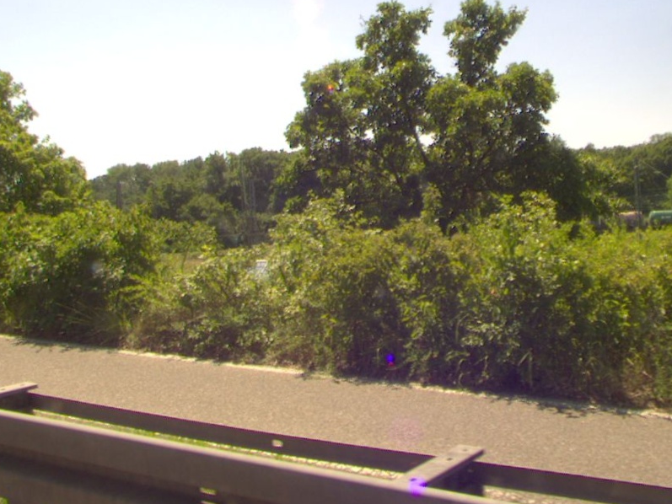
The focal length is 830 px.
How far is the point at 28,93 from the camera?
1794 centimetres

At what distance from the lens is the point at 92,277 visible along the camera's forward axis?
885 cm

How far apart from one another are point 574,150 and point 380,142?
2.88 metres

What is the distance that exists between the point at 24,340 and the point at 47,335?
0.24m

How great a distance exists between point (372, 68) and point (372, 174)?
1.97 meters

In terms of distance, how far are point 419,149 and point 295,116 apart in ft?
8.64

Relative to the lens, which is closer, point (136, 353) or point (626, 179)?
point (136, 353)

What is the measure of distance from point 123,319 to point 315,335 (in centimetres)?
231

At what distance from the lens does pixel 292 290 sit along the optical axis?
7.87m

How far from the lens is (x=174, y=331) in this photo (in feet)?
26.2

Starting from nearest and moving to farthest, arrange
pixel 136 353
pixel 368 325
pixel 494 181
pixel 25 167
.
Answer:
1. pixel 368 325
2. pixel 136 353
3. pixel 494 181
4. pixel 25 167

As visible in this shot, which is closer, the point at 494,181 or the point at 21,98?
the point at 494,181

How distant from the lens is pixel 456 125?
11669mm

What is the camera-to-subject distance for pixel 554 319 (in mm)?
6174

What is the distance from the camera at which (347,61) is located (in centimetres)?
1460

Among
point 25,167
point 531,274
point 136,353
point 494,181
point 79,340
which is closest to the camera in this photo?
point 531,274

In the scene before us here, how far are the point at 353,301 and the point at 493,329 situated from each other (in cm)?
126

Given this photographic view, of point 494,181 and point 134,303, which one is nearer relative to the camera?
point 134,303

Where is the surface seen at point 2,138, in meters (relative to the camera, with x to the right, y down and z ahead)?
(-6.35, -2.08, 15.83)

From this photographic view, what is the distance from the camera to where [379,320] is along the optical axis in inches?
269

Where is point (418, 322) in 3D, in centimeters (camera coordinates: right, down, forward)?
(65, 53, 650)

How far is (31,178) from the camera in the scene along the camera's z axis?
15773 mm

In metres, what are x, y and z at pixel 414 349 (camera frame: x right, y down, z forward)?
(0.64, 0.75, 6.72)
